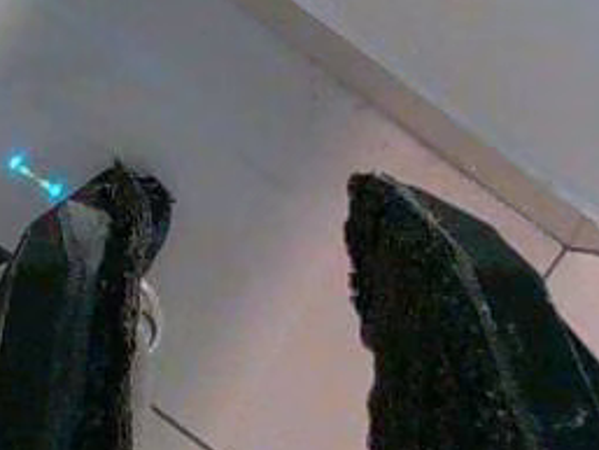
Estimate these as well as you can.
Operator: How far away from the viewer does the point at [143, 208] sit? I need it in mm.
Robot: 102 millimetres
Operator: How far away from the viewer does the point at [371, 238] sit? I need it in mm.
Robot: 112 millimetres
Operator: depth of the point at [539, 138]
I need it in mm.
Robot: 579 millimetres
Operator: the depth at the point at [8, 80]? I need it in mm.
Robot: 646 millimetres
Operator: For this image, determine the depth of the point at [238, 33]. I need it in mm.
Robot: 675 millimetres
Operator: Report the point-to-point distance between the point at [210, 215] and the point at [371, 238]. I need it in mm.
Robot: 575 millimetres
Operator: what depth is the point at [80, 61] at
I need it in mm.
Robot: 655 millimetres
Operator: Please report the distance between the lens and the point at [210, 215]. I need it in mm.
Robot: 683 millimetres
